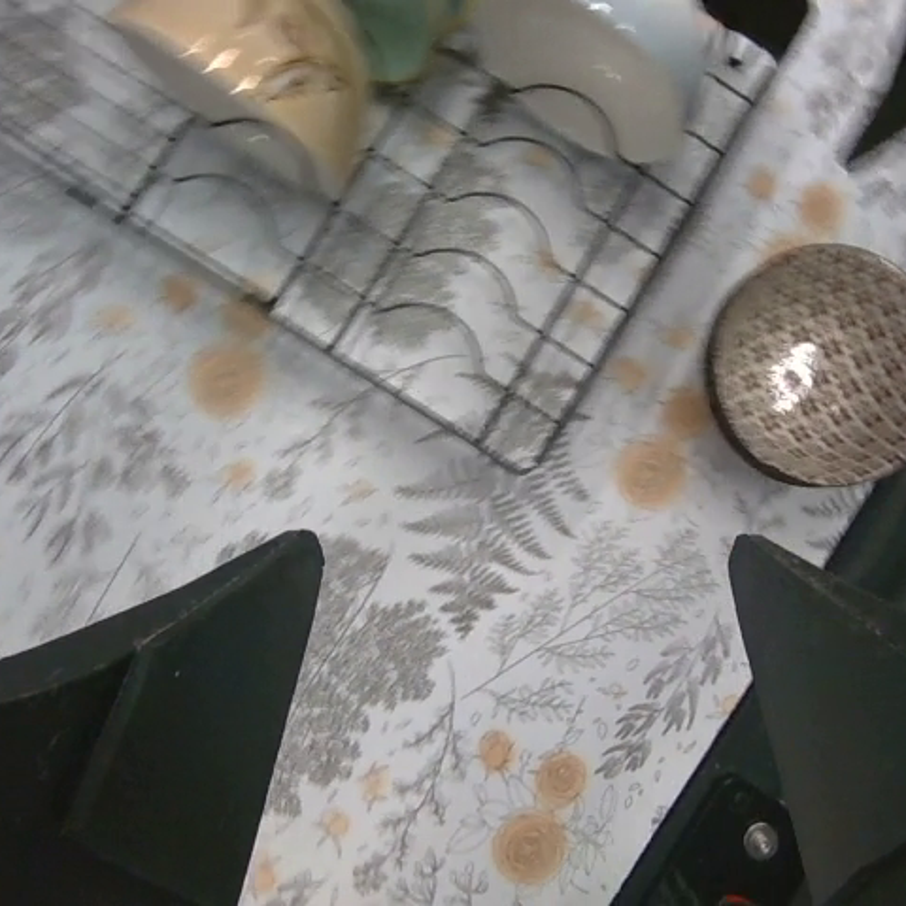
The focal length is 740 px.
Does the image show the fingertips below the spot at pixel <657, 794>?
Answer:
no
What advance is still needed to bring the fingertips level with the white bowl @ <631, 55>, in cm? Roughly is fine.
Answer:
25
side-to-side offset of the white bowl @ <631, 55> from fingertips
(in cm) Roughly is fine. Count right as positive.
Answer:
+4
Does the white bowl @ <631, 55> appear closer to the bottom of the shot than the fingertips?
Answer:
no
